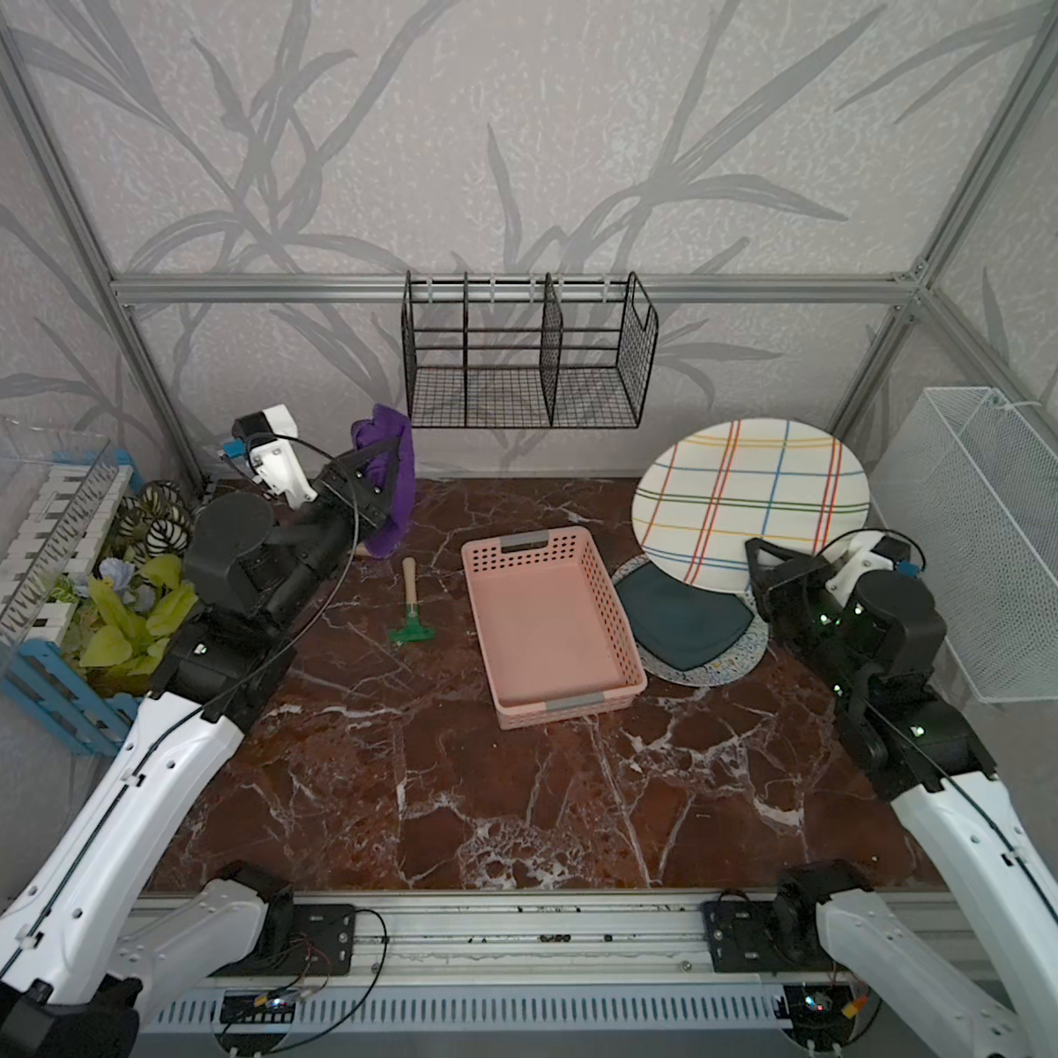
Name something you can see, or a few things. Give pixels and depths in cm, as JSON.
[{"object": "pink plastic basket", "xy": [552, 618], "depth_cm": 102.2}]
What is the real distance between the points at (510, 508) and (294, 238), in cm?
55.7
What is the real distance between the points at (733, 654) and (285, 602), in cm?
72.4
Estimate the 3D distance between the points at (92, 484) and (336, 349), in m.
0.453
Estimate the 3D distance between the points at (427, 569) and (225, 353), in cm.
48.7
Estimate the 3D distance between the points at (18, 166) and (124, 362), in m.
0.296
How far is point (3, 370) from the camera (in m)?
0.782
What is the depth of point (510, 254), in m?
0.948
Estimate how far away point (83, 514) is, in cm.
73.1
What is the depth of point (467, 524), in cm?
116.8
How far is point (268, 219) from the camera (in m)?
0.906
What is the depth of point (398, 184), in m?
0.874
